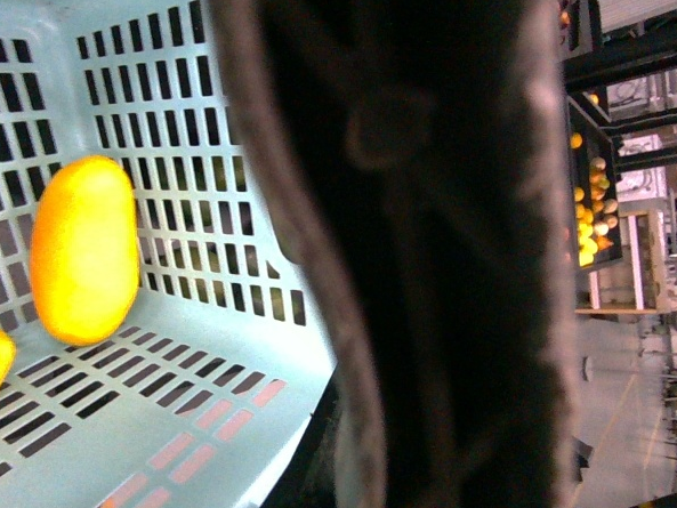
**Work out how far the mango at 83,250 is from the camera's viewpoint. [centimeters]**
26.6 cm

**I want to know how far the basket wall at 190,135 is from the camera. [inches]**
11.0 in

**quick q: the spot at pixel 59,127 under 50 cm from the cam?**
yes

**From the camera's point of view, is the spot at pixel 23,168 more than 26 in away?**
no

